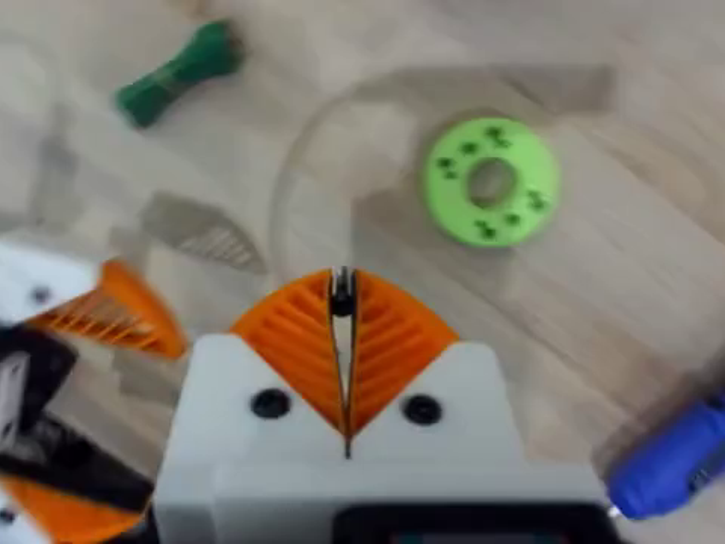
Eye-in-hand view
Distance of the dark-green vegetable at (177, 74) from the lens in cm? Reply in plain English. From the lens, the dark-green vegetable at (177, 74) is about 36.9 cm away.
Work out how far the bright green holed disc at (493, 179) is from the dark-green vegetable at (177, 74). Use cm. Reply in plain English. A straight line from the bright green holed disc at (493, 179) to the dark-green vegetable at (177, 74) would be 23.2 cm long.
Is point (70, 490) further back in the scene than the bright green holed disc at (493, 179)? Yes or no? no
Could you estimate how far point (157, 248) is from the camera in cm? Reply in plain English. Judging by eye, point (157, 248) is 42.7 cm from the camera.
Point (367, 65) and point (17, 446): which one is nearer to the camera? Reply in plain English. Point (367, 65) and point (17, 446) differ in depth, and the closer of them is point (17, 446).
